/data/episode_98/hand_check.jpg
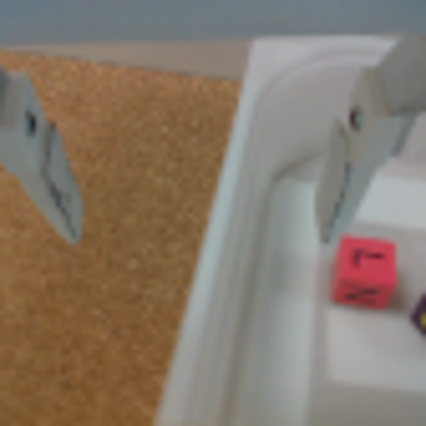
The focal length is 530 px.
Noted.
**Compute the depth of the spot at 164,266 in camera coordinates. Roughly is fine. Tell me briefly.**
About 0.38 m.

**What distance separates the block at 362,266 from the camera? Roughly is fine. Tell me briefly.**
About 0.34 m.

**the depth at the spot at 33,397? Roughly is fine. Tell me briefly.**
0.33 m or so.

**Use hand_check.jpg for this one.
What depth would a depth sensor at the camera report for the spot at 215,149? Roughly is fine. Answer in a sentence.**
That's 0.45 m.

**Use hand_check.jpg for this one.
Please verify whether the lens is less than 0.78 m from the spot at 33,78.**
Yes.

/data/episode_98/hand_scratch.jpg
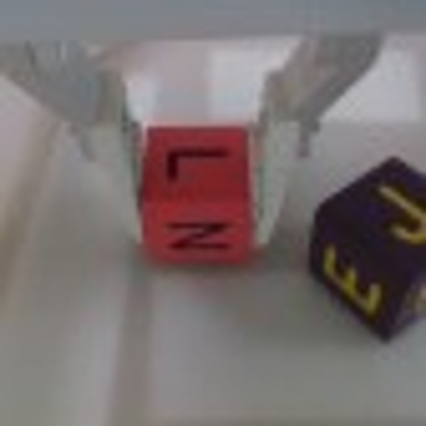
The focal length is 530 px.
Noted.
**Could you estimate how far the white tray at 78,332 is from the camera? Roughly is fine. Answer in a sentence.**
I'd say 0.18 m.

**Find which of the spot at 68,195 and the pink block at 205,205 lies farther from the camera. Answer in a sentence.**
The spot at 68,195 is the farther one.

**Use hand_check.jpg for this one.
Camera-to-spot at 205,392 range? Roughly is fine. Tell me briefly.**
0.27 m or so.

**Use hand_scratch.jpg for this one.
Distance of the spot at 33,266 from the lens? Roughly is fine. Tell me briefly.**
About 0.19 m.

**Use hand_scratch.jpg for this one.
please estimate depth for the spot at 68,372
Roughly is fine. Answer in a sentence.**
Its depth is about 0.17 m.

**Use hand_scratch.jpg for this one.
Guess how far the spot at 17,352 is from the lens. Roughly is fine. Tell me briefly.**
Depth: 0.17 m.

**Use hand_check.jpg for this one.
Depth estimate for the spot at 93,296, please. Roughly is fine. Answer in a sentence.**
The camera is 0.37 m from the spot at 93,296.

